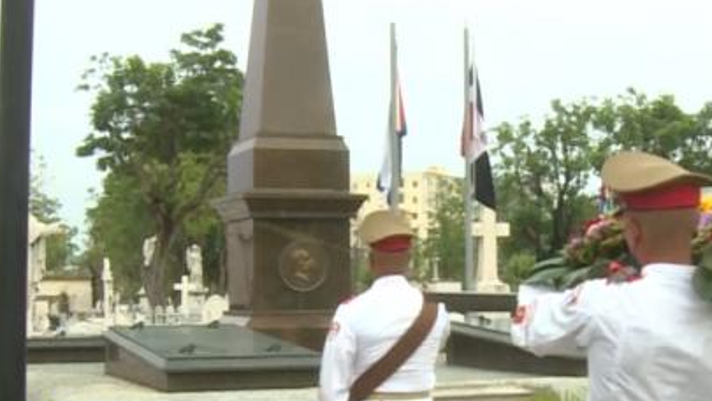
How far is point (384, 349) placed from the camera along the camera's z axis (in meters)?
5.70

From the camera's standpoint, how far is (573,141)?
55911 millimetres

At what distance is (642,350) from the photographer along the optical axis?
354cm

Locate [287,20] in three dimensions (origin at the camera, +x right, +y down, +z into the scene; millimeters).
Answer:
(-607, -1594, 11644)

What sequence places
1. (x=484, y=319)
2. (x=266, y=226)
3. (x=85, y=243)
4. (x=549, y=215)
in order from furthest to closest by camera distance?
(x=85, y=243)
(x=549, y=215)
(x=484, y=319)
(x=266, y=226)

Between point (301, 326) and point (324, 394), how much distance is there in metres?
5.37

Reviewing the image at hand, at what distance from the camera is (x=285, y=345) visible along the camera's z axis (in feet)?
30.6

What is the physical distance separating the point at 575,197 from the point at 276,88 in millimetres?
46158

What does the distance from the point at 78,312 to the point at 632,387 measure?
51.2m

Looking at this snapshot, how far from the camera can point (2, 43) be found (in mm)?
3990

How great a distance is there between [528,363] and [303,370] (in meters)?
3.44

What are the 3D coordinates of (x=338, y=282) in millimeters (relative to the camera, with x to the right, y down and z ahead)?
(-151, 703, 11217)

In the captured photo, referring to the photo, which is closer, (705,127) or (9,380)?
(9,380)

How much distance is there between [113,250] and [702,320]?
5601 cm

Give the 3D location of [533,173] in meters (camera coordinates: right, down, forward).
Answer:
(7.69, -1.18, 56.62)

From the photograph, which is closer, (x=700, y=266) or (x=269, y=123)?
(x=700, y=266)

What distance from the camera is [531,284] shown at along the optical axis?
4.10 meters

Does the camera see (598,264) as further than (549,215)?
No

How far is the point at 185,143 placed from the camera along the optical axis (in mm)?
47503

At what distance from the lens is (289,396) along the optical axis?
8.15 meters

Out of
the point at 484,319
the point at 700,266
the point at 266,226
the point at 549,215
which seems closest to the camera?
the point at 700,266

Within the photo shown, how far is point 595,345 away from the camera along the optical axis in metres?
3.64

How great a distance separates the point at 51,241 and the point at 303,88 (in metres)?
55.9
